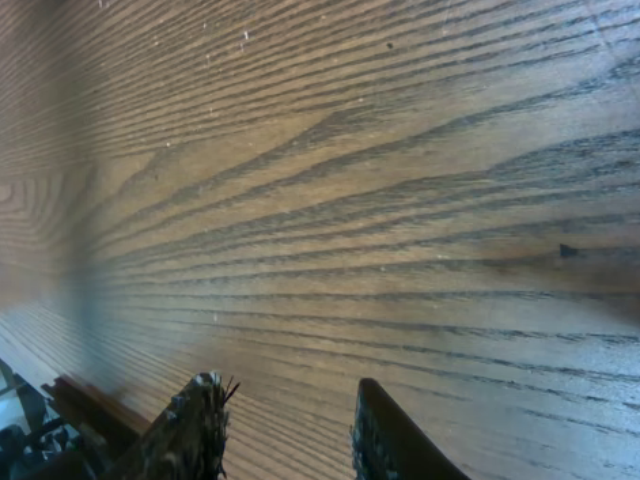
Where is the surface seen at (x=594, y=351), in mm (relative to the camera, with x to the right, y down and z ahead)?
(63, 26, 105)

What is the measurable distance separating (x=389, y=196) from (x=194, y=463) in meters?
0.086

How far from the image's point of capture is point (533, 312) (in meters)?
0.111

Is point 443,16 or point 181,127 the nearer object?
point 443,16

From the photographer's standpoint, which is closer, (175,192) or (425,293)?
(425,293)

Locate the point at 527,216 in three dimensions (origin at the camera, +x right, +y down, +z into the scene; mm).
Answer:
(48, -5, 105)

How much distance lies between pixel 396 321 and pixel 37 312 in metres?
0.432

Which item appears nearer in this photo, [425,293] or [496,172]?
[496,172]

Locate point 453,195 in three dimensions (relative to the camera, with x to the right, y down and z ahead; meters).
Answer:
(0.034, -0.012, 0.115)

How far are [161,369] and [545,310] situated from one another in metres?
0.231

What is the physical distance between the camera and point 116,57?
199mm

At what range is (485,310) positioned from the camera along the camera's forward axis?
119 millimetres

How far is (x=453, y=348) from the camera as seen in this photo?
5.07 inches

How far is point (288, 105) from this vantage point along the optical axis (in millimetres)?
141

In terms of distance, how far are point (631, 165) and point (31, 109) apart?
0.330 meters

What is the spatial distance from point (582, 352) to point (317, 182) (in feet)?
0.280

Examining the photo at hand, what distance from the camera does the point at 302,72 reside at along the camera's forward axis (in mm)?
134

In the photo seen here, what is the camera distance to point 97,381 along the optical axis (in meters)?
0.367

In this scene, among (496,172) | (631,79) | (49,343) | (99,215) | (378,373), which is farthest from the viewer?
(49,343)

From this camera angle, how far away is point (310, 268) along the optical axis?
0.157 meters

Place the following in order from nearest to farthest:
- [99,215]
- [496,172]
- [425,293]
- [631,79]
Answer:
[631,79] → [496,172] → [425,293] → [99,215]

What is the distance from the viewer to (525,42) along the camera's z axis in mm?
95

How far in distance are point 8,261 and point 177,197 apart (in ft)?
1.231
